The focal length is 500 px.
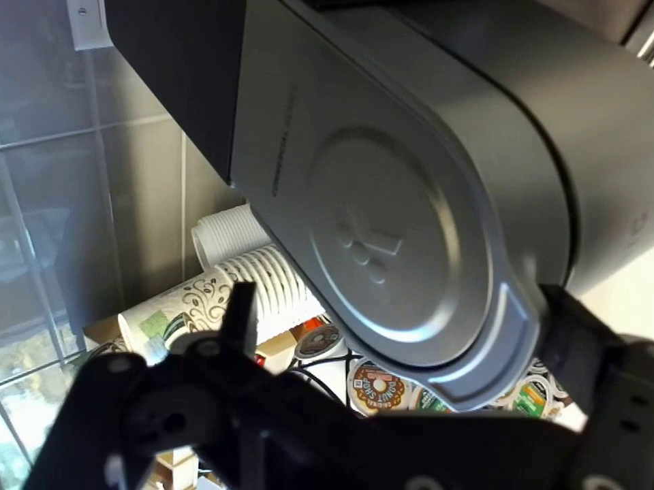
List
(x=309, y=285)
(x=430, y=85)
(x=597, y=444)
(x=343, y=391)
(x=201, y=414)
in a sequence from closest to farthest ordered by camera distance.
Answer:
(x=597, y=444)
(x=201, y=414)
(x=430, y=85)
(x=309, y=285)
(x=343, y=391)

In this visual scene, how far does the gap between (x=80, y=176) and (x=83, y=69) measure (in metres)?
0.131

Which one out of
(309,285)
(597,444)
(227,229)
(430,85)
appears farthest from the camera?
(227,229)

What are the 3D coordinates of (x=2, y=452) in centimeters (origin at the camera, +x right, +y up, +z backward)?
(-56.0, -35.8, -82.8)

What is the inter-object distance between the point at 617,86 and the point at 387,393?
26.3 cm

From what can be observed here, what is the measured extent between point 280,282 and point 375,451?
0.486 m

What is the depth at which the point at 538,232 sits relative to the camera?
161 millimetres

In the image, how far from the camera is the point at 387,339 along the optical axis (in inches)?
8.07

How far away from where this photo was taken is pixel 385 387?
0.386 meters

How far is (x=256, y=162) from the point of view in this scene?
9.83 inches

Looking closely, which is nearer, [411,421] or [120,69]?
[411,421]

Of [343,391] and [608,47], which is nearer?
[608,47]

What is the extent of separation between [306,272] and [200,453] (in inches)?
5.37

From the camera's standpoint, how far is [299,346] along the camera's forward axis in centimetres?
44.4

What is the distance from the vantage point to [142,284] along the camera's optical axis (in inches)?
29.78

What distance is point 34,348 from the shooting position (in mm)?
712

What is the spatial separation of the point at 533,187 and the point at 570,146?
24mm

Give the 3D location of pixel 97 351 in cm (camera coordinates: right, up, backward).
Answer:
(-27.6, -12.8, -58.3)

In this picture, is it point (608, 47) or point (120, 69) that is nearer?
point (608, 47)

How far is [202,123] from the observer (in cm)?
28.7

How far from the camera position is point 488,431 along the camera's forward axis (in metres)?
0.093

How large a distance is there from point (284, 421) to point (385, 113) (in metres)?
0.116

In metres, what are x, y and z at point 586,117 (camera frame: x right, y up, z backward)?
(0.090, 0.044, -0.180)
